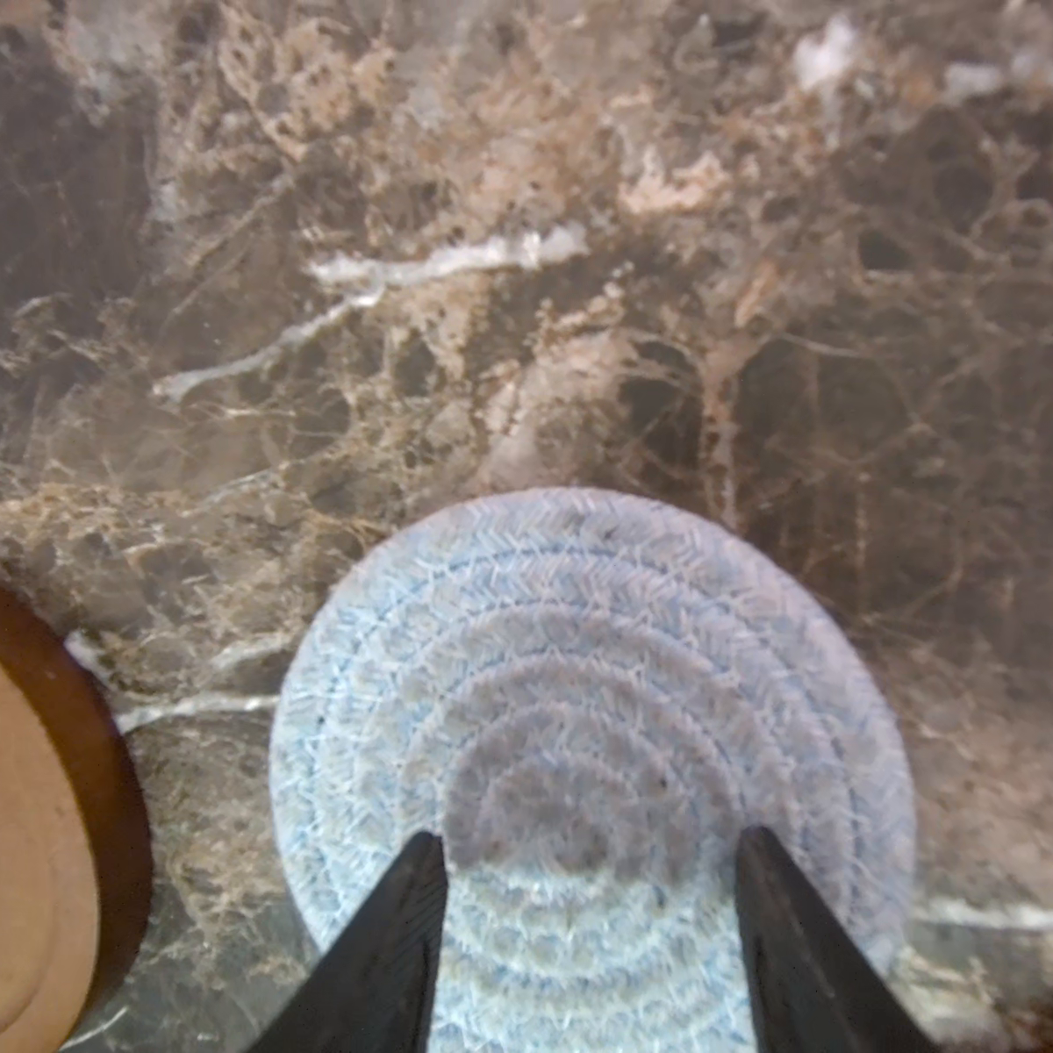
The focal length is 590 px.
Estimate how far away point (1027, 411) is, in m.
0.085
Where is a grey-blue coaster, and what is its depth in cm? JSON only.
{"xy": [591, 710], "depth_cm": 9.5}
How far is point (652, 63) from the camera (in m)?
0.088
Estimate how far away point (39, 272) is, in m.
0.110
